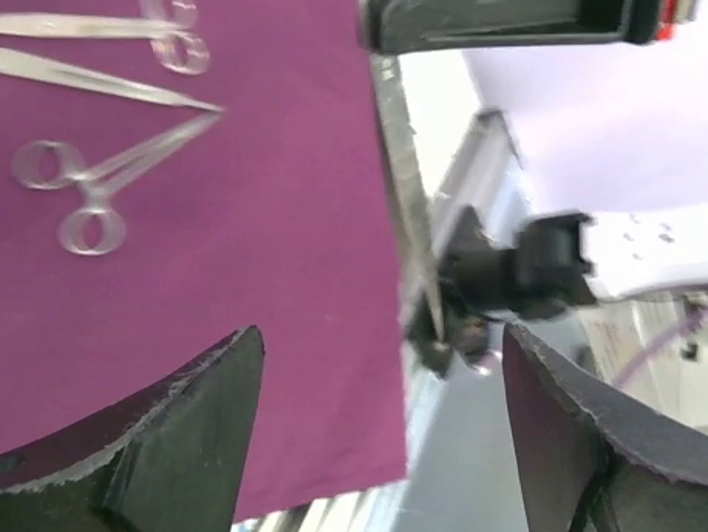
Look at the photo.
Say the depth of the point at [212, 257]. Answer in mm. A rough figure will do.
365
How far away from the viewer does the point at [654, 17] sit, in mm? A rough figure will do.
165
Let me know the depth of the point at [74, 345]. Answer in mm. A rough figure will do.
294
